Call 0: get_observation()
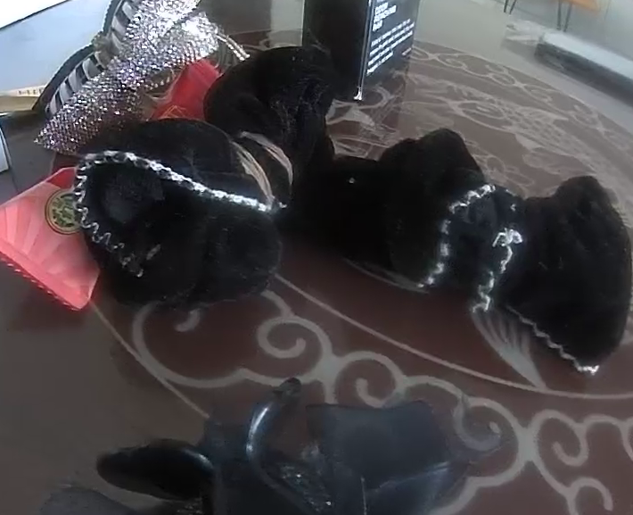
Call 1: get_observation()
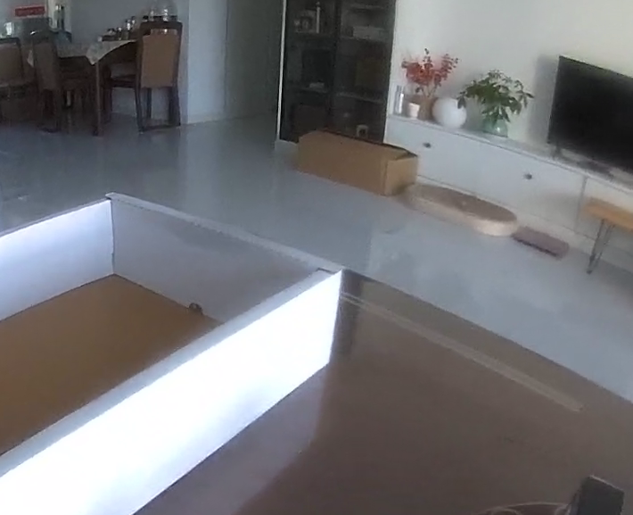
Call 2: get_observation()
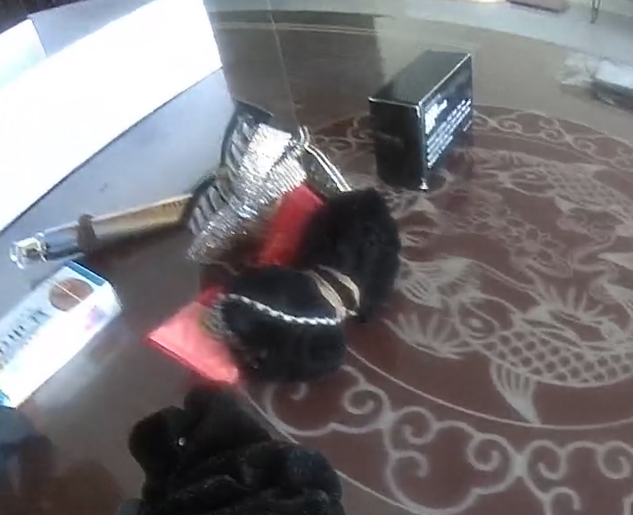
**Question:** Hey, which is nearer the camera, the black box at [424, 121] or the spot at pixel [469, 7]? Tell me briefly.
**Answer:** Should be the black box at [424, 121].

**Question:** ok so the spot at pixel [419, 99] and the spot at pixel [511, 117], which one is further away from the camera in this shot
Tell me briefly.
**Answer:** Farther: the spot at pixel [511, 117]

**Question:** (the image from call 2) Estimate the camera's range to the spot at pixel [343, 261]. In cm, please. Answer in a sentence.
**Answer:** It's 23.2 cm away.

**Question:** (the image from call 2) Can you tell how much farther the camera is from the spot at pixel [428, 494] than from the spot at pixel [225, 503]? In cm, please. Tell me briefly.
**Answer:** Something like 8.7 cm.

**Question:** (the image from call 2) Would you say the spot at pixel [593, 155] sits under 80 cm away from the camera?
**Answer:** Yes

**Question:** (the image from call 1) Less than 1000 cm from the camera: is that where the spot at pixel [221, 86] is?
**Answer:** Yes

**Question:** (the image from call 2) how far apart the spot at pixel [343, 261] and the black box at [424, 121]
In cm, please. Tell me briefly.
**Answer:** ~12.3 cm

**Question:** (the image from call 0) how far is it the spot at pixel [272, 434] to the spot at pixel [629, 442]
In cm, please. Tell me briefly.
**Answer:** approx 10.6 cm

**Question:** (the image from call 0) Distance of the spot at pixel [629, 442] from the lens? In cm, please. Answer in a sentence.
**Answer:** The spot at pixel [629, 442] sits about 13.6 cm away.

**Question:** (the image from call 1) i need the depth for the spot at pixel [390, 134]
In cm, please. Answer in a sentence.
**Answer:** I'd estimate 316.7 cm.

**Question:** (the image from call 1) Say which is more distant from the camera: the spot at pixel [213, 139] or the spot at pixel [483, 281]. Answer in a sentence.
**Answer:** The spot at pixel [213, 139] lies farther out.

